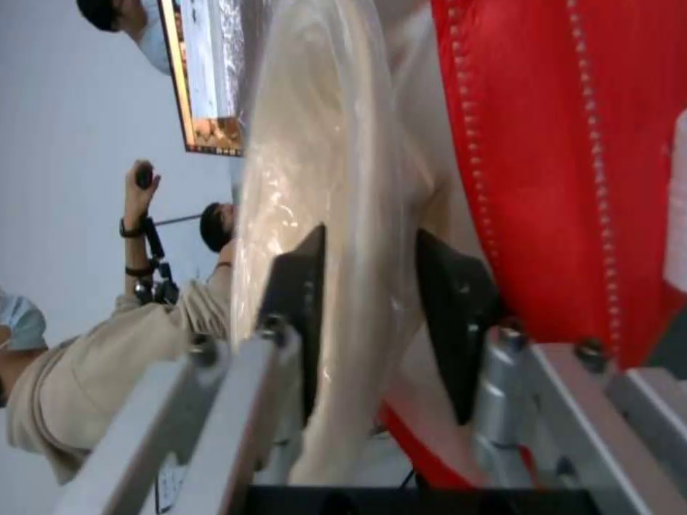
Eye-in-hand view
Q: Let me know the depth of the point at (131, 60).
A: about 3.38 m
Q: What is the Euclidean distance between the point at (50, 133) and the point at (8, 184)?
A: about 0.45 m
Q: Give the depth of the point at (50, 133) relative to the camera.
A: about 3.02 m
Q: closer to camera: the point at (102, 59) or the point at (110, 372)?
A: the point at (110, 372)
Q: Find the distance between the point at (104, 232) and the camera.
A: about 2.90 m
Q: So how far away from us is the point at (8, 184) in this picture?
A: about 2.83 m
